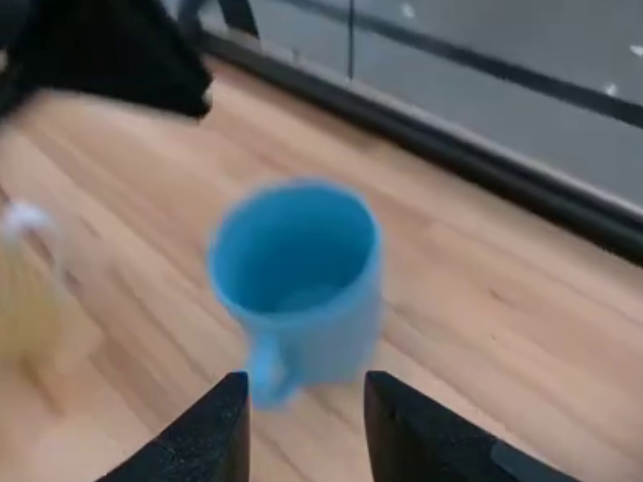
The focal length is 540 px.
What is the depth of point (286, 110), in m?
0.466
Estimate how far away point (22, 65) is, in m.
0.194
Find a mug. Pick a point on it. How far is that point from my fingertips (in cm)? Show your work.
Where the fingertips would meet: at (315, 392), depth ≈ 10.9 cm
Mug: at (296, 270), depth ≈ 33.9 cm
Forward = object depth − fingertip depth = 33.9 − 10.9 = 23.0 cm
Right of the fingertips ≈ 1.0 cm
Down from the fingertips ≈ -3.8 cm
Distance = √(forward² + right² + down²) = √(23.0² + 1.0² + (-3.8)²) = 23.3 cm
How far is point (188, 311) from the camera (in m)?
0.384
